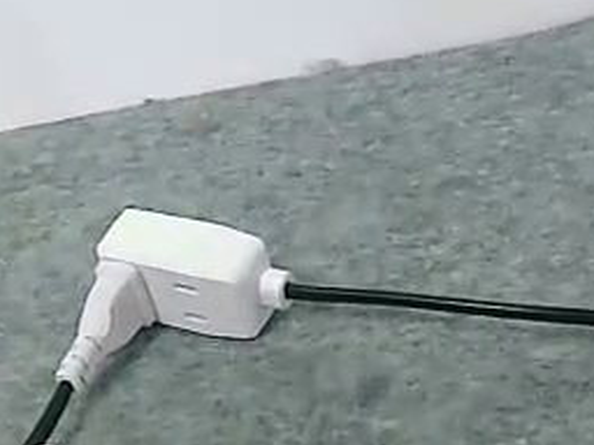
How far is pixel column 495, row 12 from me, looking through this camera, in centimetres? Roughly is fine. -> 41
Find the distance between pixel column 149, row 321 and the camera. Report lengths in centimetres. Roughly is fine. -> 30
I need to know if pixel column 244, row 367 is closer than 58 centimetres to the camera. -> Yes
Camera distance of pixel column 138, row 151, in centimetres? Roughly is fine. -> 38
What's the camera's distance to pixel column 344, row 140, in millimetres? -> 355
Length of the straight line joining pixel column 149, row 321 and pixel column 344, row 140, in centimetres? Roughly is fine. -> 10
